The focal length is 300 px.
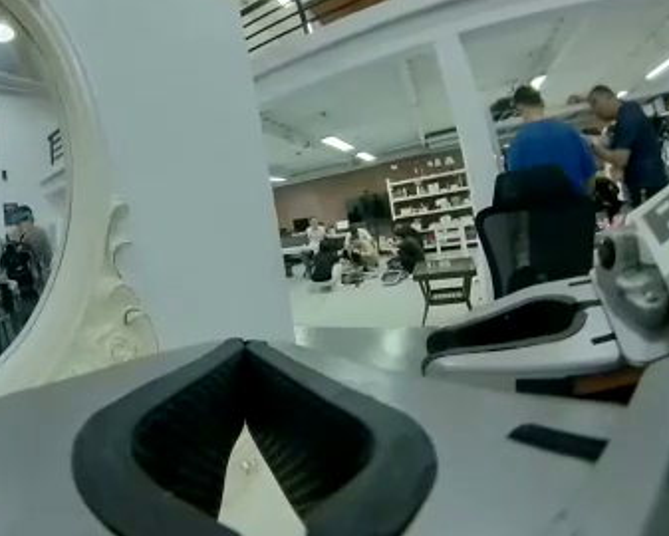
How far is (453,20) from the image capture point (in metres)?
1.973

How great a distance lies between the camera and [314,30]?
2.281 metres

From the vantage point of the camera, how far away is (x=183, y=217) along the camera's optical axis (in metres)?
0.510

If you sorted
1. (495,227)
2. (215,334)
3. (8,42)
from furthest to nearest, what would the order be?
(495,227), (215,334), (8,42)

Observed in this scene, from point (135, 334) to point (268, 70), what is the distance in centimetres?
296.0

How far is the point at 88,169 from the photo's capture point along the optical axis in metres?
0.307

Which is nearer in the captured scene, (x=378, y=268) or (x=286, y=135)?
(x=286, y=135)

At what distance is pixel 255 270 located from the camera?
30.73 inches

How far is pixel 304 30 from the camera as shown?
238.9 cm

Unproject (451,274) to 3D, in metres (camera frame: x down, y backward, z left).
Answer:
(0.090, -3.120, -1.169)

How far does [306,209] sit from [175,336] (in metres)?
5.082

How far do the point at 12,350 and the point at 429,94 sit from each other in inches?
167.23

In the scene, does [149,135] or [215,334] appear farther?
[215,334]

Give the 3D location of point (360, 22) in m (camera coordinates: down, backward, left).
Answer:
(-2.087, -2.144, -0.368)

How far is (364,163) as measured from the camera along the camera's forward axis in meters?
5.399

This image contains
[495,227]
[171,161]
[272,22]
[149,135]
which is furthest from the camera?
[272,22]

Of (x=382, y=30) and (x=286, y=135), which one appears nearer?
(x=382, y=30)

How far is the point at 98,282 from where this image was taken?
1.068 ft

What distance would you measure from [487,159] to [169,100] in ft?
7.643

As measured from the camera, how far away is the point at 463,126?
86.36 inches

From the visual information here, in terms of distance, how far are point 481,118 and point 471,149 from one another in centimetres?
25.6

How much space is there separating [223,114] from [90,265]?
1.784ft

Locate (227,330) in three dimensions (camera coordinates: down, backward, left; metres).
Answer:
(0.144, -0.635, 0.227)
